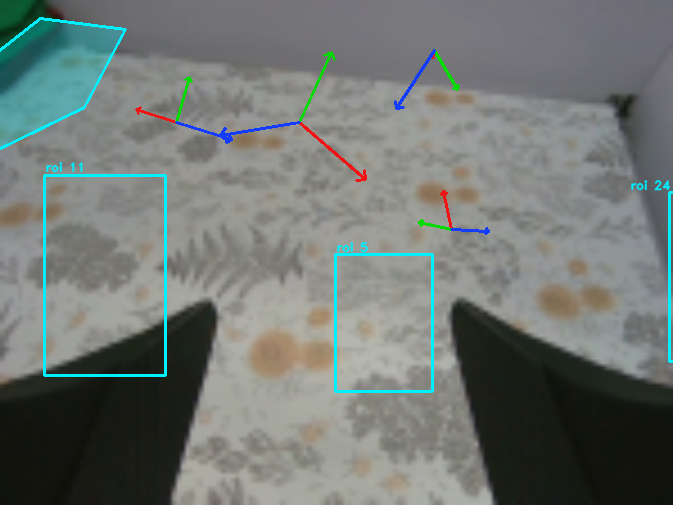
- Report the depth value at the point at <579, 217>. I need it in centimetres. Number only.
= 46.9
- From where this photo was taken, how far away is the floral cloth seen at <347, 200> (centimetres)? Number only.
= 48.9
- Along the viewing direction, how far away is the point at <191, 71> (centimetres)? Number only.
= 66.7
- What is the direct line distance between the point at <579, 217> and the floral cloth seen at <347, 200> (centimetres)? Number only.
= 26.7
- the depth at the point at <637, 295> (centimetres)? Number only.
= 40.7
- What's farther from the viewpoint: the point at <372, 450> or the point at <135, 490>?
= point at <372, 450>
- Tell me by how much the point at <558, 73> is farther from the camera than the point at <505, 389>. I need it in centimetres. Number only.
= 51.1
